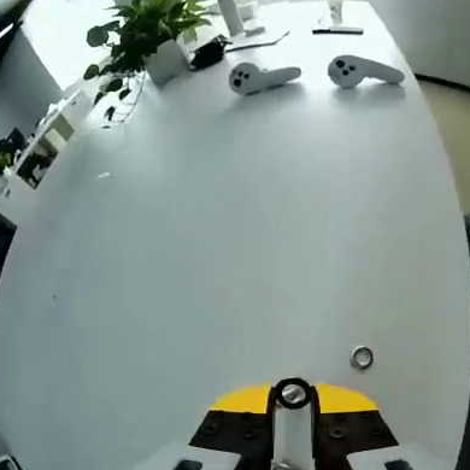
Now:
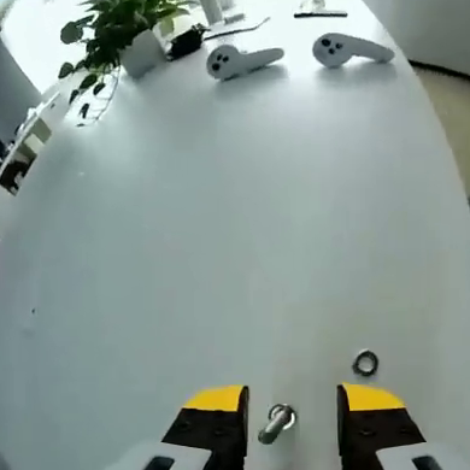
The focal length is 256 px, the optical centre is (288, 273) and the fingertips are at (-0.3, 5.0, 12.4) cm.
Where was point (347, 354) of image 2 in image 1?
[346, 348]
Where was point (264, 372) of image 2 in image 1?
[273, 367]
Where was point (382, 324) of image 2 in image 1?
[378, 324]
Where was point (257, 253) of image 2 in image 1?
[271, 258]
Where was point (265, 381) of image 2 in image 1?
[273, 375]
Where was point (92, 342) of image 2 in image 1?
[107, 337]
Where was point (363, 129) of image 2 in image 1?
[372, 148]
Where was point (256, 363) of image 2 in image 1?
[264, 359]
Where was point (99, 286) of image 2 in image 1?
[119, 281]
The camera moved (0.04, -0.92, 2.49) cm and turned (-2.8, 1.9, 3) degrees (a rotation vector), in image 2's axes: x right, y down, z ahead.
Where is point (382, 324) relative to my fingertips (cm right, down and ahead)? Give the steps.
In image 1: (378, 324)
Lens distortion: small
With the camera's turn undone = (378, 324) rotated by (2.8, -1.9, -3) degrees = (370, 306)
Shift in y = 306 - 324 = -18 px
Pixels from centre = 306 - 273 = 33 px
Depth = (focal length * move down - pixels from centre * move ahead) / shift = (256 * (-0.92) - 33 * 2.49) / (-18) = (-235.52 - 82.17) / (-18) = -317.69 / (-18) = 17.6 cm
Right of the camera ≈ 7.0 cm
Down from the camera ≈ 3.8 cm
Offset = (right, down, depth) - fingertips = (7.0, 3.8, 17.6) - (-0.3, 5.0, 12.4) = (7.3, -1.2, 5.2) cm
If I closed now, would that point be between the fingertips? no
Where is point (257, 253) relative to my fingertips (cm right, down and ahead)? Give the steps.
In image 1: (271, 258)
Lens distortion: small
With the camera's turn undone = (271, 258) rotated by (2.8, -1.9, -3) degrees = (261, 246)
Shift in y = 246 - 253 = -7 px, too small to triangulate
Depth ≈ 21.3 cm
Right of the camera = (x - centre x) * depth / focal length = (257 - 288) * 21.3 / 256 = -2.6 cm
Down from the camera = (y - centre y) * depth / focal length = (253 - 273) * 21.3 / 256 = -1.7 cm
Offset = (right, down, depth) - fingertips = (-2.6, -1.7, 21.3) - (-0.3, 5.0, 12.4) = (-2.3, -6.7, 8.9) cm
If I closed now, would that point be between the fingertips? no
